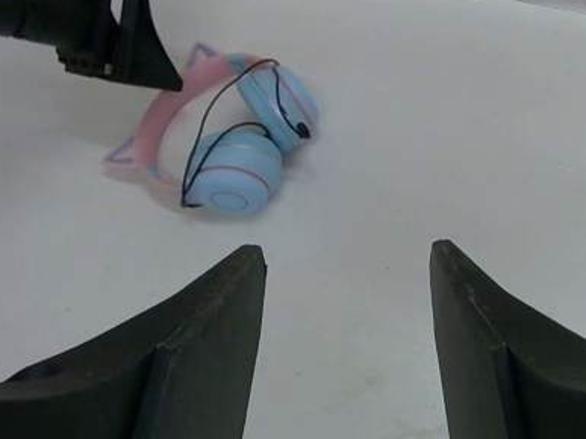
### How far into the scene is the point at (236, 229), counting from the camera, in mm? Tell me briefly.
I'd estimate 582 mm.

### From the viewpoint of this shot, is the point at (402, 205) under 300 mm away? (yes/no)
No

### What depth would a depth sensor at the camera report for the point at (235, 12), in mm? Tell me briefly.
Estimated at 711 mm.

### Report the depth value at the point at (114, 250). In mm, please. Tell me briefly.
I'd estimate 603 mm.

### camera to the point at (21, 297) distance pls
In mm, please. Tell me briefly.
603 mm from the camera.

